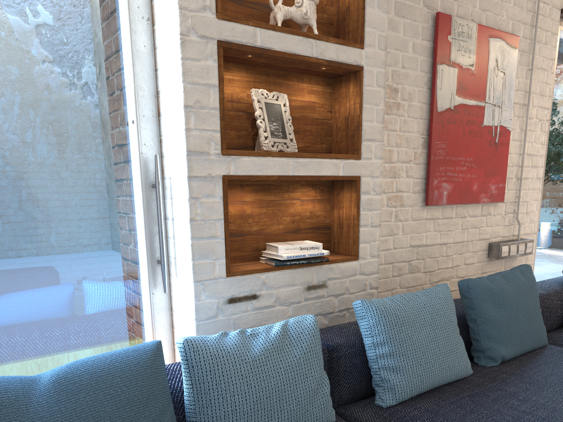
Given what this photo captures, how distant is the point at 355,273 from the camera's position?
218cm

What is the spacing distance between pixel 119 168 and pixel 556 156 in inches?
127

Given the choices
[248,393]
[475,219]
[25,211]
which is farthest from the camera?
[475,219]

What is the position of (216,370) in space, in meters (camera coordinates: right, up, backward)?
(-0.19, -0.46, -1.35)

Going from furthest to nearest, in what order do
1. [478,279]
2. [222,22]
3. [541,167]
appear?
1. [541,167]
2. [478,279]
3. [222,22]

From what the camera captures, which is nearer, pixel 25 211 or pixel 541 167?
pixel 25 211

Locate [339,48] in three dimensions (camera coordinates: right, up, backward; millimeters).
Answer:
(231, 632, -2069)

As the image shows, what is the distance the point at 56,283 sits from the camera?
1702 millimetres

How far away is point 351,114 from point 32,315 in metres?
1.50

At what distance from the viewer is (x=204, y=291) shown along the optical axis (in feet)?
5.71

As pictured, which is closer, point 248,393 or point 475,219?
point 248,393

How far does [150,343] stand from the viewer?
4.34 ft

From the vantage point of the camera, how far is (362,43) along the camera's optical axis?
214 centimetres

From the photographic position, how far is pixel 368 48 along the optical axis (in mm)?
2159

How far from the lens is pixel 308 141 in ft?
7.26

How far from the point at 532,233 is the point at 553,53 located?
1158mm

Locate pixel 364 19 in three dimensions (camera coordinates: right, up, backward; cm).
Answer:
(34, 76, -214)

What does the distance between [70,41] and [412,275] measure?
1.94 m

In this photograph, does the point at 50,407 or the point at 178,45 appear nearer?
the point at 50,407

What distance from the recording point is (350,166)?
213 cm

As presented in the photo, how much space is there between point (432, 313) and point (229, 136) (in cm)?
107

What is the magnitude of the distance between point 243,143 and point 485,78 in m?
1.63

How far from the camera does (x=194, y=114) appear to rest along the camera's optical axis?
5.61 ft
